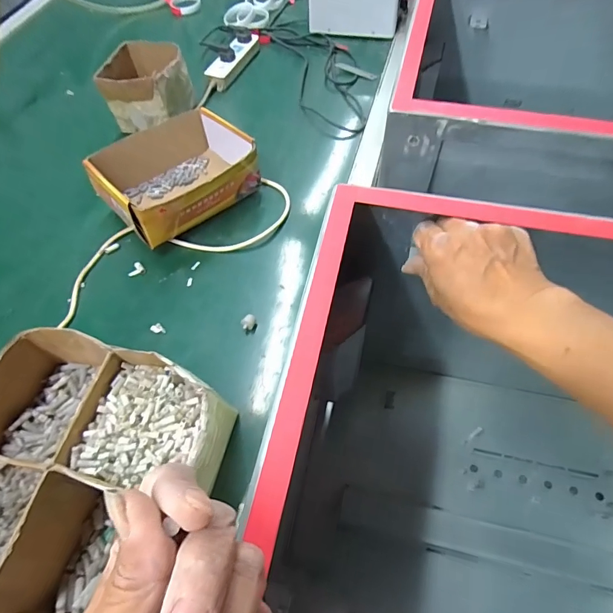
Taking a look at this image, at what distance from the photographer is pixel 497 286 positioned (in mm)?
256

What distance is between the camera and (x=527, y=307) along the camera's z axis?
24.5 centimetres

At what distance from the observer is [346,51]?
3.064 feet

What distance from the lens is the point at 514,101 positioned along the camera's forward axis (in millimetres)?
600

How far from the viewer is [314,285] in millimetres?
266

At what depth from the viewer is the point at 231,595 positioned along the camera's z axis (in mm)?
132

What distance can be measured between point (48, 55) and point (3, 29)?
0.339 ft

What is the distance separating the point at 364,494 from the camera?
1.587 ft

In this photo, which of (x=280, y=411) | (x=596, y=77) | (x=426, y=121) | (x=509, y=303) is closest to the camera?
(x=280, y=411)

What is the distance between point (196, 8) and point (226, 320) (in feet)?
3.031

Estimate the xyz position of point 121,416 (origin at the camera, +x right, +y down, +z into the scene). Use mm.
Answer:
(-199, 119, 441)

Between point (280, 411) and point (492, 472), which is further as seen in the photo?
point (492, 472)

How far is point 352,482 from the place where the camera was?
0.491 metres

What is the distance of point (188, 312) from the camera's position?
0.640m

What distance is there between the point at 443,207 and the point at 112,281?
1.794 ft

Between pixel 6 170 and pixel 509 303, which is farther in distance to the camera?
pixel 6 170

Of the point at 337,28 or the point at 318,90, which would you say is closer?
the point at 318,90

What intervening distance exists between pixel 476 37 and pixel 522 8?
56 millimetres

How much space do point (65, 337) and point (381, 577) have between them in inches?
17.76

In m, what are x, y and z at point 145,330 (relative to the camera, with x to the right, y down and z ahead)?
(-0.242, 0.036, 0.617)

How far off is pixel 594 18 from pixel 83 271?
78.7 cm

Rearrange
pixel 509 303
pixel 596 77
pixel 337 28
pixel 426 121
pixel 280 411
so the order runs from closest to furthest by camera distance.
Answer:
1. pixel 280 411
2. pixel 509 303
3. pixel 426 121
4. pixel 596 77
5. pixel 337 28

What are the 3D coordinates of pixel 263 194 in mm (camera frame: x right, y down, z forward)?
(-77, -201, 735)
